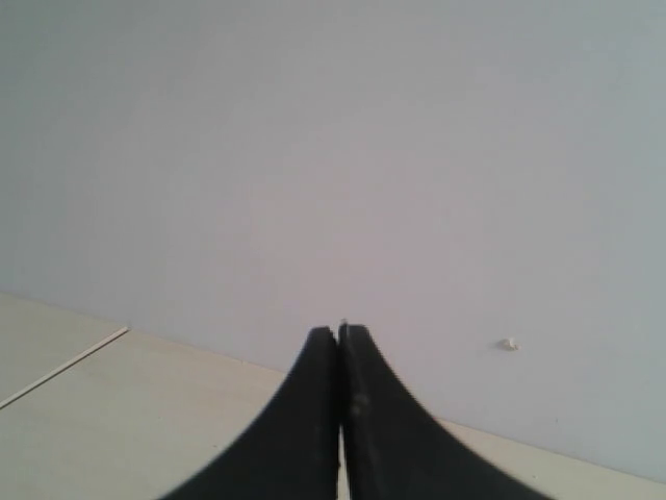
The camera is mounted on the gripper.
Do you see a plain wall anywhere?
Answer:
Yep
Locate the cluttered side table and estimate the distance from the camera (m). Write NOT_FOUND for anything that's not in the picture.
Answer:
NOT_FOUND
